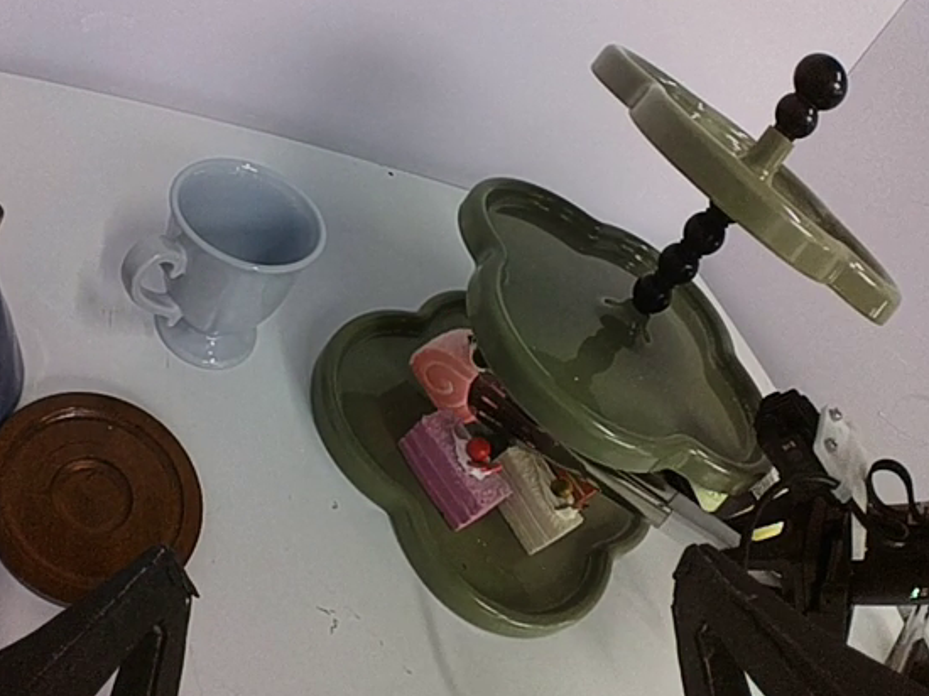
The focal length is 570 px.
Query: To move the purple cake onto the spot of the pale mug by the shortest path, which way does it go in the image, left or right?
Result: left
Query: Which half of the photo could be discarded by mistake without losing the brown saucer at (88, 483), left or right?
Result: right
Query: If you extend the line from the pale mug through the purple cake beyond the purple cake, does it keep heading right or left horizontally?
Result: right
